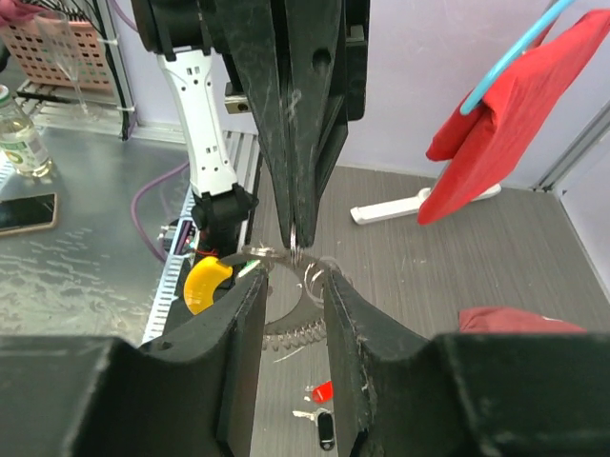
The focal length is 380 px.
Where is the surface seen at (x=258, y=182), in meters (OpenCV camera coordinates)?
(-0.087, -0.107, 0.797)

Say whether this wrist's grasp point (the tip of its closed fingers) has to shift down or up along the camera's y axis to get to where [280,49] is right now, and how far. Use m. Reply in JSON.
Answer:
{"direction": "up", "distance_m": 0.092}

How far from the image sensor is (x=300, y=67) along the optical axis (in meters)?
0.149

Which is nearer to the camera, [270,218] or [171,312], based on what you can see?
[171,312]

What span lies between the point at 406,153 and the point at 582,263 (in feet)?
1.433

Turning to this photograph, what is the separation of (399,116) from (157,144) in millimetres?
535

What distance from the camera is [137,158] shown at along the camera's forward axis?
78.8 centimetres

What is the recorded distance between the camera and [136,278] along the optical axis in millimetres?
620

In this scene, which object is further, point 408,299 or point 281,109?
point 408,299

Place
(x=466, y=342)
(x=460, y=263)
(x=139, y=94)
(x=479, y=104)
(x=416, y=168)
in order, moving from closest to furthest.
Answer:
(x=466, y=342), (x=479, y=104), (x=460, y=263), (x=139, y=94), (x=416, y=168)

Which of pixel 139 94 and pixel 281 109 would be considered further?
pixel 139 94

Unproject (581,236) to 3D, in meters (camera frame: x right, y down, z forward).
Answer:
(0.625, 0.009, 0.821)

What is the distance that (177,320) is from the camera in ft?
1.921

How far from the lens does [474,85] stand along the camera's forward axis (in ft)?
2.450

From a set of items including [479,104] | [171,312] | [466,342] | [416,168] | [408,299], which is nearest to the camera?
[466,342]

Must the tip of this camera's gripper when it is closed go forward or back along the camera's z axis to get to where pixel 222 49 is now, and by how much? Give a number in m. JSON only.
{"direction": "forward", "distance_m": 0.022}

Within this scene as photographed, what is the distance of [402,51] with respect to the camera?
703mm

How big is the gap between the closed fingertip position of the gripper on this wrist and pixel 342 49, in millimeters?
101

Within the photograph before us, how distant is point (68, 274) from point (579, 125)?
1.055 metres

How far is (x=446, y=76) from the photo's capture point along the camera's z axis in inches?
29.05

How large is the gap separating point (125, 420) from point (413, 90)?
830 millimetres

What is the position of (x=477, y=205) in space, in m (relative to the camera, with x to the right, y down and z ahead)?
(0.400, -0.062, 0.837)

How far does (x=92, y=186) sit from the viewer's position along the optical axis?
72.8cm

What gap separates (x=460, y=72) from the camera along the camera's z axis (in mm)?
729

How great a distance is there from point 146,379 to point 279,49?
0.143 meters

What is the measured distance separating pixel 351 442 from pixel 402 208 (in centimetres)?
72.9

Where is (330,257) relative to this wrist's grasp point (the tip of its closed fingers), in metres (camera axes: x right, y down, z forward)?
(0.059, 0.028, 0.548)
